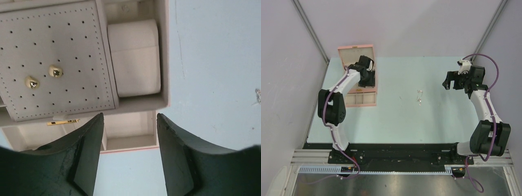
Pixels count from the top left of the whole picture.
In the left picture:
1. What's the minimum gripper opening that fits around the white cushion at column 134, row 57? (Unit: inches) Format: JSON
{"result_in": 1.7}
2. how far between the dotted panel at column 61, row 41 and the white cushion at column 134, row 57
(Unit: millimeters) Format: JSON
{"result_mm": 66}
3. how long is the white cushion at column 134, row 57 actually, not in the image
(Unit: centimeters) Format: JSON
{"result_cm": 6.8}
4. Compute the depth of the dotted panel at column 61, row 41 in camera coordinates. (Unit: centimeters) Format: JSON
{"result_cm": 13.8}
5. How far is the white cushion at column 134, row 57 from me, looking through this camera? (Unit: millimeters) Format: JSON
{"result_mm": 143}
